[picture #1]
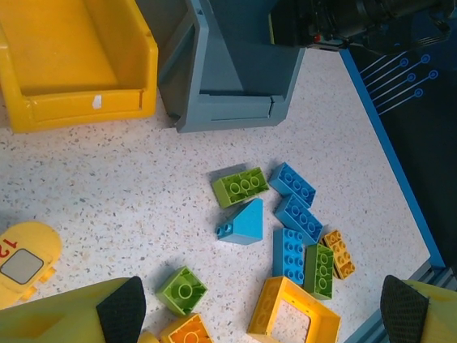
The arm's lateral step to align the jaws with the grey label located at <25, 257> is 16.3 cm to the left.
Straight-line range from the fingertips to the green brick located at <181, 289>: 22.1 cm.
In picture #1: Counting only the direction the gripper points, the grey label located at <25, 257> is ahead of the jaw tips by 9.5 cm.
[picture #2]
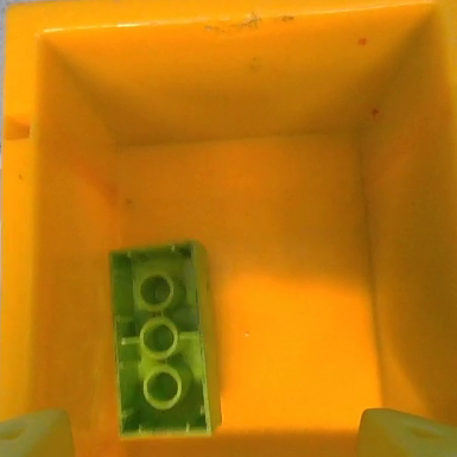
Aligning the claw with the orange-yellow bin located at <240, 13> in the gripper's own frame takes 0.7 cm to the right and 7.6 cm up.
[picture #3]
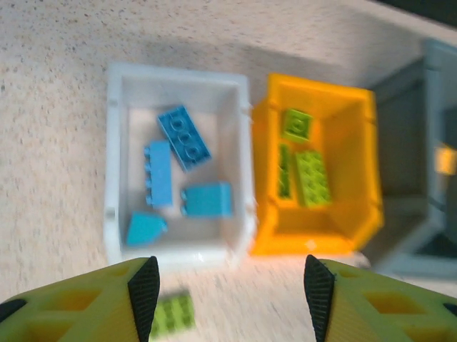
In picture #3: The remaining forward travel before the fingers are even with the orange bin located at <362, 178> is 18.9 cm.
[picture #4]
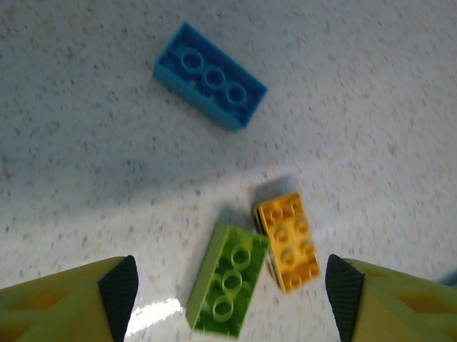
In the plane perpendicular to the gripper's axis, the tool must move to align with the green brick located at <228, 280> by 0.2 cm to the left and 6.4 cm down.
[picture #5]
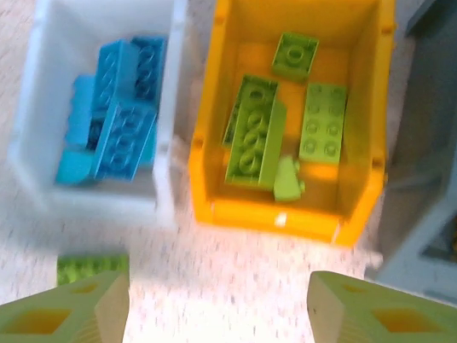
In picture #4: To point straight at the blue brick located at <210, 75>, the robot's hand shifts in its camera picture up.
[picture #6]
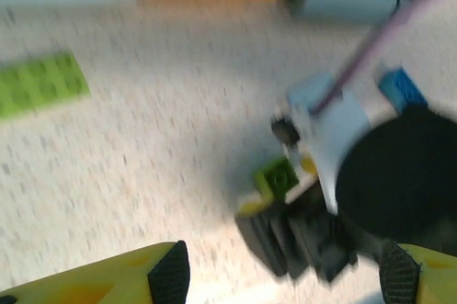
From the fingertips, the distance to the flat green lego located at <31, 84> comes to 23.0 cm.
